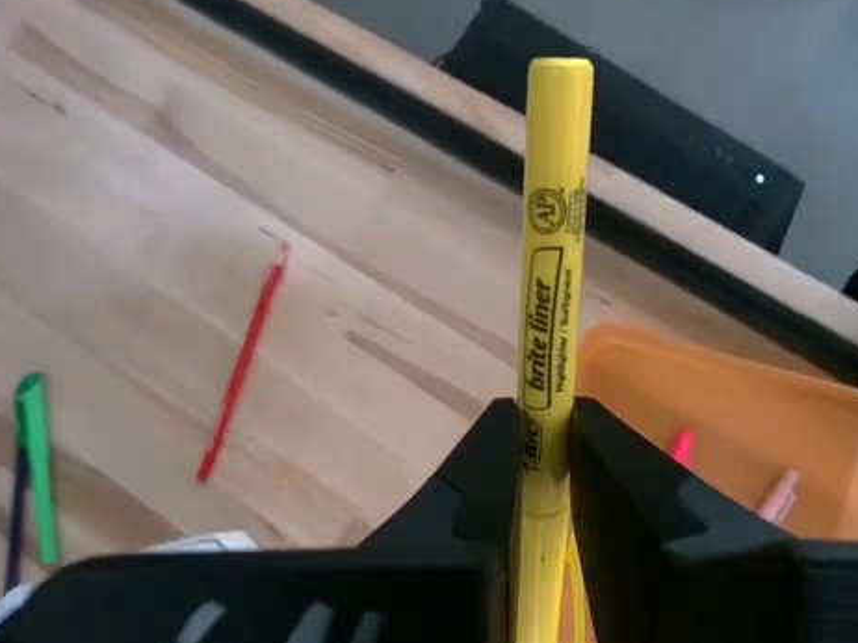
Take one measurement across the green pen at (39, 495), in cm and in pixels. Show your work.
Actual size ≈ 13.8 cm
Edge pixels: (29, 374), (46, 563)
Size in the image = √((46 − 29)² + (563 − 374)²) = 190 px
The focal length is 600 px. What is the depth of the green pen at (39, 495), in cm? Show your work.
Depth = focal length × actual size / size in the image = 600 × 13.8 / 190 = 43.6 cm
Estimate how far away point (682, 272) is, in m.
0.36
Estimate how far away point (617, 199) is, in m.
0.37
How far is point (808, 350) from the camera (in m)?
0.35
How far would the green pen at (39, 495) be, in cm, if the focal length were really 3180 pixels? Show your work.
Depth = focal length × actual size / size in the image = 3180 × 13.8 / 190 = 231.0 cm
